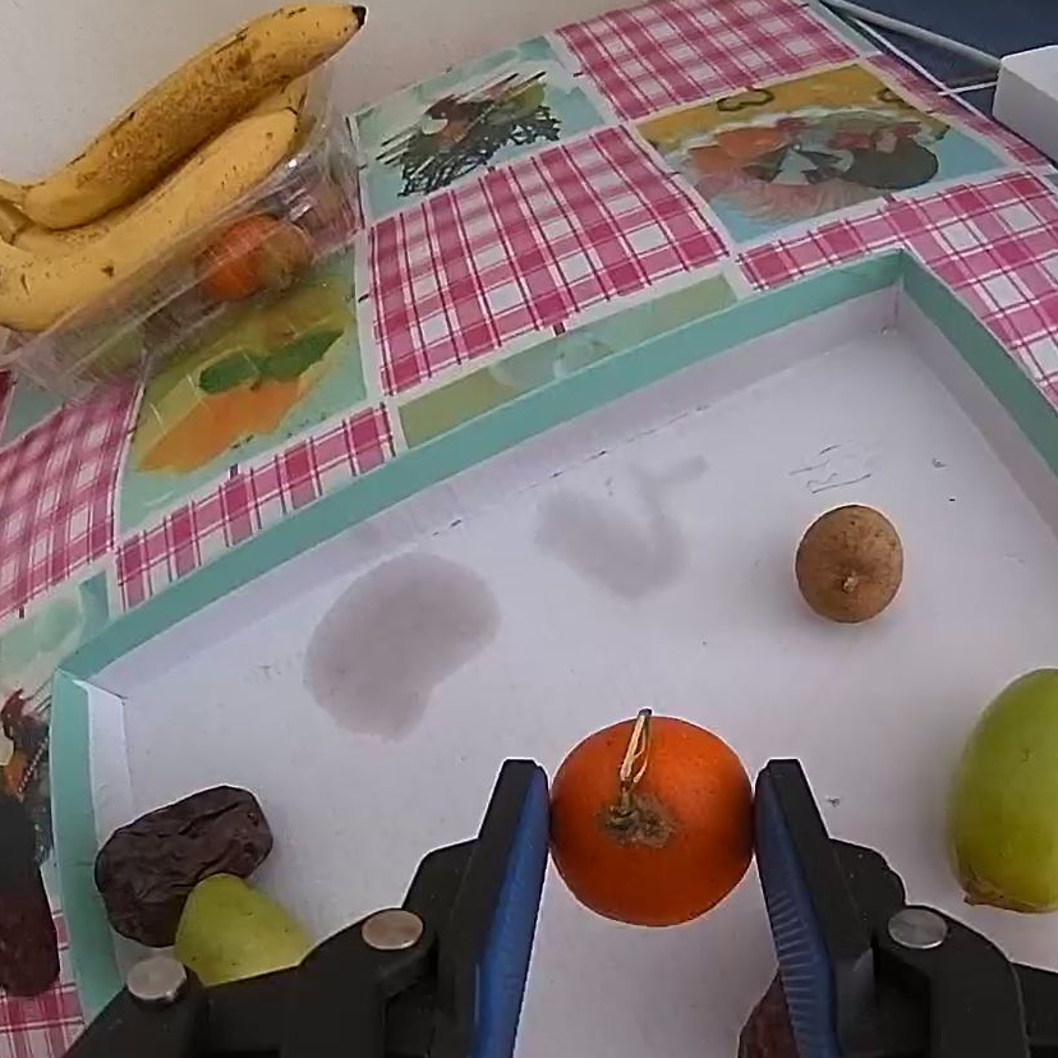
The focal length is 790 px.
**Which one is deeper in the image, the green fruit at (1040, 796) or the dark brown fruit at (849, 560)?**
dark brown fruit

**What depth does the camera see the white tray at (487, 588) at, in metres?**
0.21

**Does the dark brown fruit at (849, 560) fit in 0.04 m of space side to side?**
Yes.

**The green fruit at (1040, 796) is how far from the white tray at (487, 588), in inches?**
6

